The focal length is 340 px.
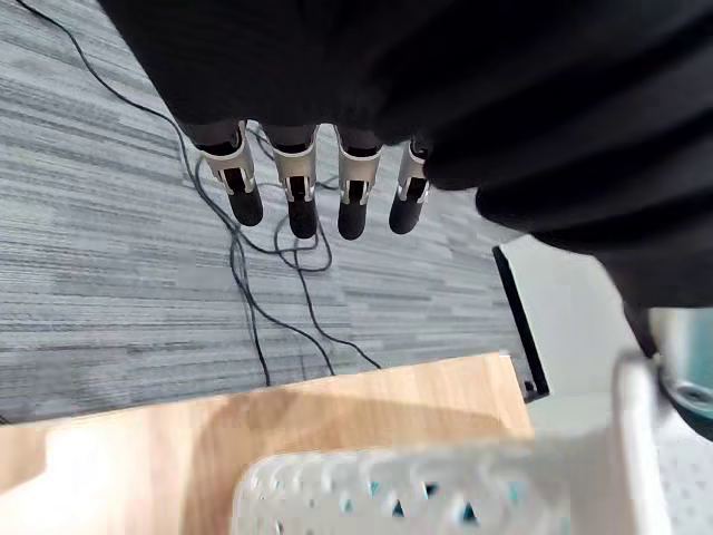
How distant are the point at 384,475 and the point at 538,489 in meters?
0.045

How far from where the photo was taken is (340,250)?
960mm

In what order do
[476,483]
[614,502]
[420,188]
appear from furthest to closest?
[420,188]
[476,483]
[614,502]

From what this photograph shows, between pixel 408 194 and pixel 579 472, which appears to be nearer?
pixel 579 472

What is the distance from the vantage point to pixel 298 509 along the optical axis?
0.369 feet

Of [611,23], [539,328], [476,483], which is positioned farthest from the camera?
[539,328]

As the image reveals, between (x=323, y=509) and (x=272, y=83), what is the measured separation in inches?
4.70

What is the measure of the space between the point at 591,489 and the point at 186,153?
990mm

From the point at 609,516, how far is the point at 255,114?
114 mm

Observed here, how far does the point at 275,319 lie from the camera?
0.850 m

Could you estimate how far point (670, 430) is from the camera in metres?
0.089

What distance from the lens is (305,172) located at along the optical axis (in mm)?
149

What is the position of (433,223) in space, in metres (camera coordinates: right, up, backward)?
(0.266, 0.217, -1.278)

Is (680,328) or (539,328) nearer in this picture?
(680,328)

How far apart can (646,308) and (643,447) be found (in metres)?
0.030

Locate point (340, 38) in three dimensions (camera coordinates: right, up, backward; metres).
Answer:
(-0.004, 0.036, -0.050)

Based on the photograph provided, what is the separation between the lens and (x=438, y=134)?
5.8cm

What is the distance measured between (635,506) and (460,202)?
1540 mm

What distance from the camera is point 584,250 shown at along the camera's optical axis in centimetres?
7.0

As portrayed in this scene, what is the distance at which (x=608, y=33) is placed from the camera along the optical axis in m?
0.041

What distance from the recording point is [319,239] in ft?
3.087

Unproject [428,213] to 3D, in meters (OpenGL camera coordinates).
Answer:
(0.244, 0.254, -1.272)

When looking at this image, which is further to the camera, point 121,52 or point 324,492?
point 121,52
